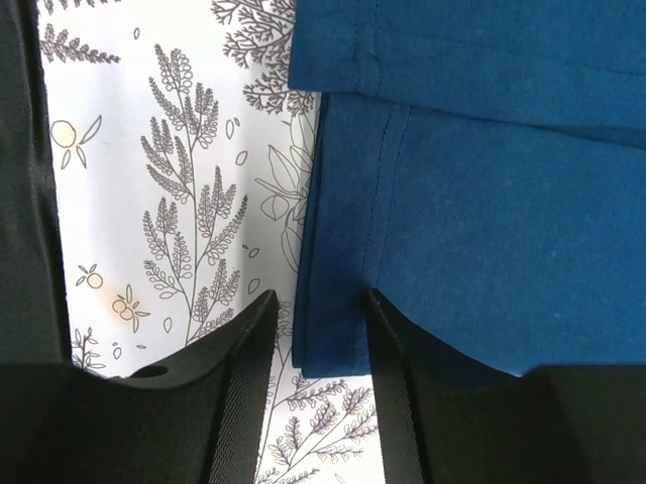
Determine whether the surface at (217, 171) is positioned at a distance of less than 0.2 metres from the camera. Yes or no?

yes

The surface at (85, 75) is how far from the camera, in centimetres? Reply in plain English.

The distance from the camera to the surface at (85, 75) is 12.5 centimetres.

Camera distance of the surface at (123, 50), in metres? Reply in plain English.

The surface at (123, 50) is at a depth of 0.124 metres.

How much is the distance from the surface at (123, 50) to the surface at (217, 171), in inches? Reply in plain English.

The real-world distance between the surface at (123, 50) and the surface at (217, 171) is approximately 1.8 inches.

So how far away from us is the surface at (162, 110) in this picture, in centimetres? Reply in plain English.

Looking through the camera, the surface at (162, 110) is about 13.0 centimetres away.

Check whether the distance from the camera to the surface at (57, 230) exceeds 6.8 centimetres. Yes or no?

yes

